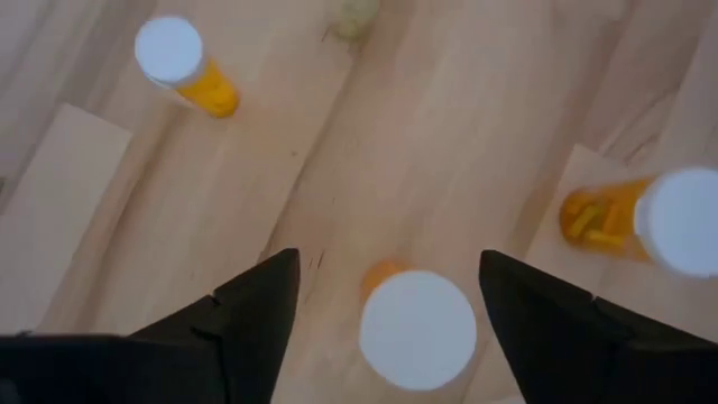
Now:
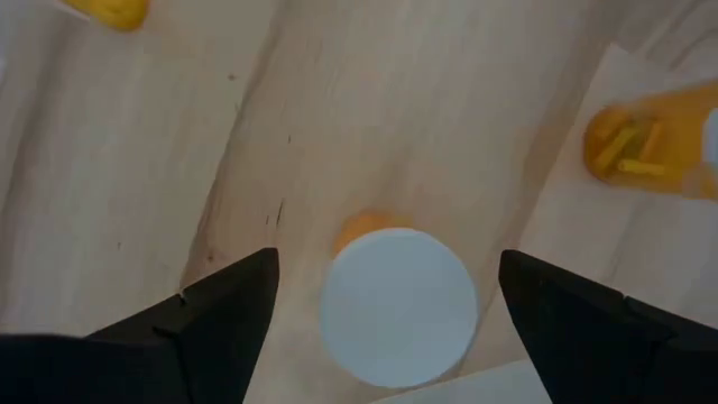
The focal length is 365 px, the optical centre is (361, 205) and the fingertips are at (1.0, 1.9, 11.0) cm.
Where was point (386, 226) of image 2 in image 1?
[406, 269]
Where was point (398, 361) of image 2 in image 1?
[417, 367]
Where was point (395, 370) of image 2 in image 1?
[414, 374]
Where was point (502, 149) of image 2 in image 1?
[495, 218]
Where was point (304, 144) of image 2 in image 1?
[344, 204]
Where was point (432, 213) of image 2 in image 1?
[440, 264]
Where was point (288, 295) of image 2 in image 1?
[322, 325]
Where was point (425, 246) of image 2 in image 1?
[438, 281]
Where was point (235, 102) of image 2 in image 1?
[294, 171]
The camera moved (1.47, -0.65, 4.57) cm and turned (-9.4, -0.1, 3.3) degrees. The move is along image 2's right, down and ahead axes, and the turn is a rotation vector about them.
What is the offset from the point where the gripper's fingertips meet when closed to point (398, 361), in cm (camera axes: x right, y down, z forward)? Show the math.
Same point in image 1: (417, 367)
Lens distortion: small
Without the rotation = (417, 367) rotated by (9.4, 0.1, -3.3) degrees = (422, 296)
Shift in y = 296 - 361 = -65 px
Pixels from centre = 296 - 205 = 91 px
Depth = (focal length * move down - pixels from centre * move ahead) / shift = (365 * (-0.65) - 91 * 4.57) / (-65) = (-237.25 - 415.87) / (-65) = -653.12 / (-65) = 10.0 cm
Right of the camera = (x - centre x) * depth / focal length = (398 - 361) * 10.0 / 365 = 1.0 cm
Down from the camera = (y - centre y) * depth / focal length = (361 - 205) * 10.0 / 365 = 4.3 cm
From the fingertips = (right, down, depth) - fingertips = (1.0, 4.3, 10.0) - (1.0, 1.9, 11.0) = (0.0, 2.4, -1.0) cm
Is that point where the fingertips would close? no
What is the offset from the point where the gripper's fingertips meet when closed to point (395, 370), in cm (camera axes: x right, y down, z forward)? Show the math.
Same point in image 1: (414, 374)
Lens distortion: small
Without the rotation = (414, 374) rotated by (9.4, 0.1, -3.3) degrees = (419, 303)
Shift in y = 303 - 370 = -67 px
Pixels from centre = 303 - 205 = 98 px
Depth = (focal length * move down - pixels from centre * move ahead) / shift = (365 * (-0.65) - 98 * 4.57) / (-67) = (-237.25 - 447.86) / (-67) = -685.11 / (-67) = 10.2 cm
Right of the camera = (x - centre x) * depth / focal length = (395 - 361) * 10.2 / 365 = 1.0 cm
Down from the camera = (y - centre y) * depth / focal length = (370 - 205) * 10.2 / 365 = 4.6 cm
From the fingertips = (right, down, depth) - fingertips = (1.0, 4.6, 10.2) - (1.0, 1.9, 11.0) = (0.0, 2.7, -0.8) cm
Is that point where the fingertips would close? no
